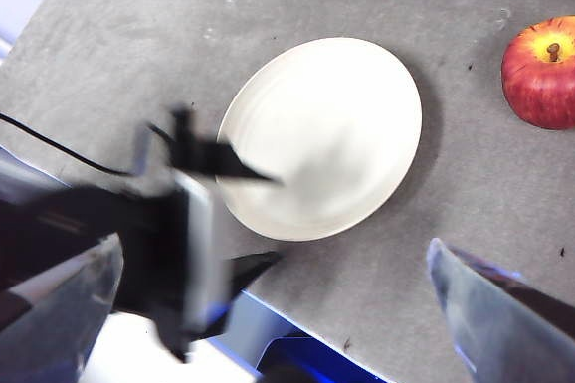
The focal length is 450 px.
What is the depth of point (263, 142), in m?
0.458
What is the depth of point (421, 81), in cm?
40.1
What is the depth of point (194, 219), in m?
0.233
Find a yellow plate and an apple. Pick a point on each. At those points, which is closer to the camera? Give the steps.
Yellow plate: pixel (331, 127), depth: about 42.6 cm
Apple: pixel (549, 73), depth: about 28.8 cm
Comparison: 28.8 < 42.6
Closer to the camera: apple
